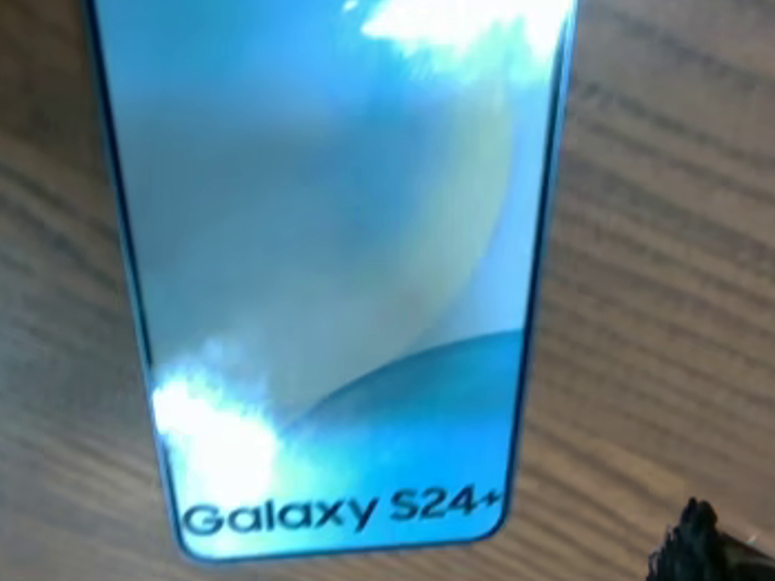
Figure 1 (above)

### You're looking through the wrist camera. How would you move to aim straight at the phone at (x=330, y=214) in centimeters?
0.1 centimetres to the right / 3.1 centimetres up.

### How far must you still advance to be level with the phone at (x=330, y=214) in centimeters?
4.8 centimetres.

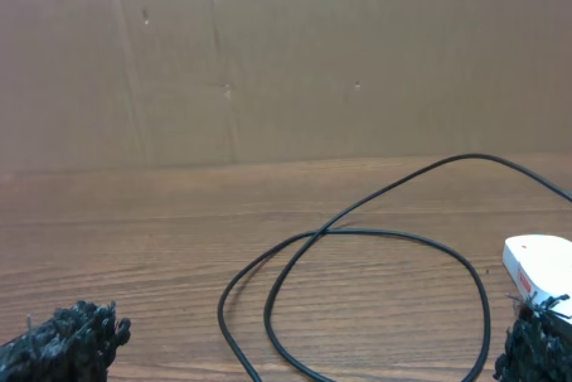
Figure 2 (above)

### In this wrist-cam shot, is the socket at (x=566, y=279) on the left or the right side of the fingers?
Right.

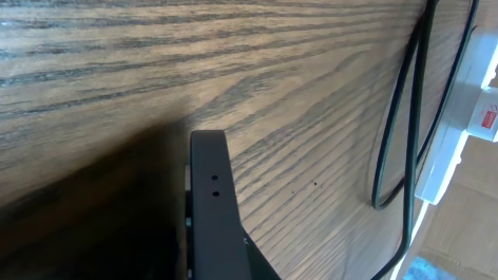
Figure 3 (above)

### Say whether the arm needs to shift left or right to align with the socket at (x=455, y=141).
Right.

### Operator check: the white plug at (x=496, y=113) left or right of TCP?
Right.

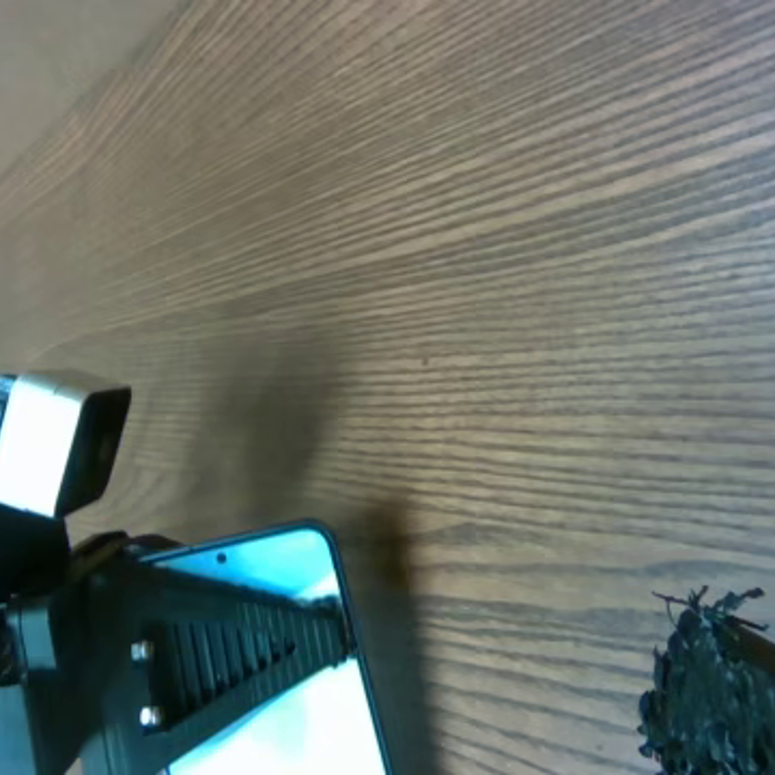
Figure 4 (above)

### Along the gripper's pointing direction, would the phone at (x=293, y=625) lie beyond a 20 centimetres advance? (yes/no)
No.

